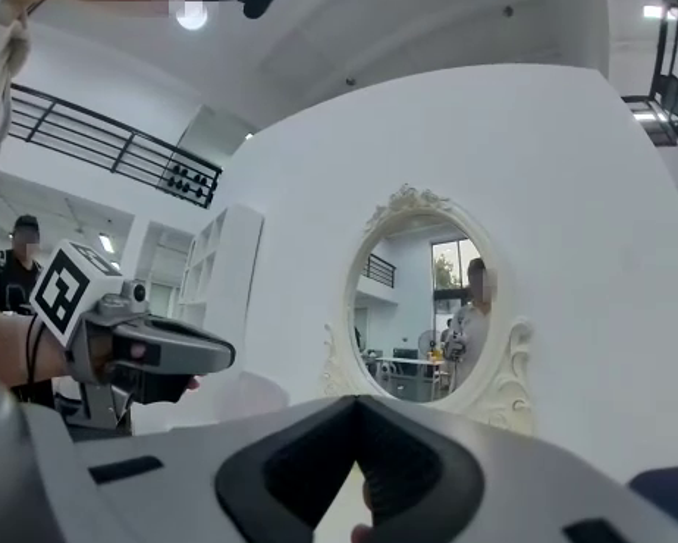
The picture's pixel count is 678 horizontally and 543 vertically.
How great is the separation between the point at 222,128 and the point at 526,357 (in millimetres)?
5420

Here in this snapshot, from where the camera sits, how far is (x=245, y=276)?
4.274 feet

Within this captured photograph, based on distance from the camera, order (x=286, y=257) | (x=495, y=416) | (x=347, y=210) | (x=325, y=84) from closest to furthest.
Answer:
(x=495, y=416), (x=347, y=210), (x=286, y=257), (x=325, y=84)

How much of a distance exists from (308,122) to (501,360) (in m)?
1.749

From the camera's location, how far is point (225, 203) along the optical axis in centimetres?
230.8

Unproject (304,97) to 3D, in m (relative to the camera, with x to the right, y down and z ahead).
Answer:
(-0.739, -3.554, 3.932)

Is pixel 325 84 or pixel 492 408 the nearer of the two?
pixel 492 408

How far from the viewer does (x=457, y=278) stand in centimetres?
53.3

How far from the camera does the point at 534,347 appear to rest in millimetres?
357

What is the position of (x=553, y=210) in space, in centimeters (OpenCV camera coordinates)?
(51.2, -15.8, 39.3)

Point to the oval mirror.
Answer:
(430,305)

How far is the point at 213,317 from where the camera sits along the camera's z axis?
113.9 cm

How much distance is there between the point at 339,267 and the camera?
0.807 m

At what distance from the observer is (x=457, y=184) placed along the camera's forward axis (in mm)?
579

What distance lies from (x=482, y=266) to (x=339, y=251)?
49.3cm

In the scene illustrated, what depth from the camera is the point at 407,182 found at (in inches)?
27.56

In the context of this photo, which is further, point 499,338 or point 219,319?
point 219,319

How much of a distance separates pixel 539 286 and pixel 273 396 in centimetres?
104.5
